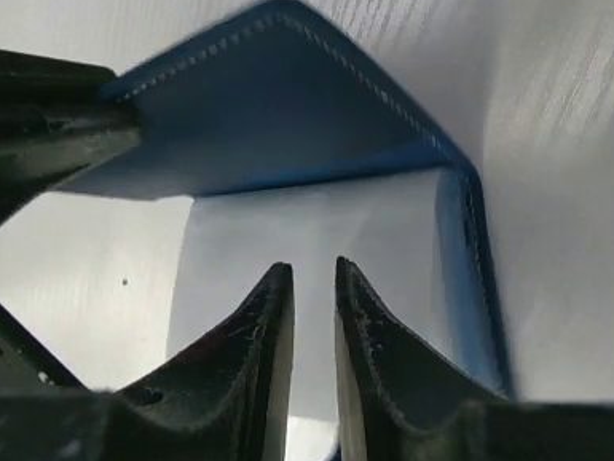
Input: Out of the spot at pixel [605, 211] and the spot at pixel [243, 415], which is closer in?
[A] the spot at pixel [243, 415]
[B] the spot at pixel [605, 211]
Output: A
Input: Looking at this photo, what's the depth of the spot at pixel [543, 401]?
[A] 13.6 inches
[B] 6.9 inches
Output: B
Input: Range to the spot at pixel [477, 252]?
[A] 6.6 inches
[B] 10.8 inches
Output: A
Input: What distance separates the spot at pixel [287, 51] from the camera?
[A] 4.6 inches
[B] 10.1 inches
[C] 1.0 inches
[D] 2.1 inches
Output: A
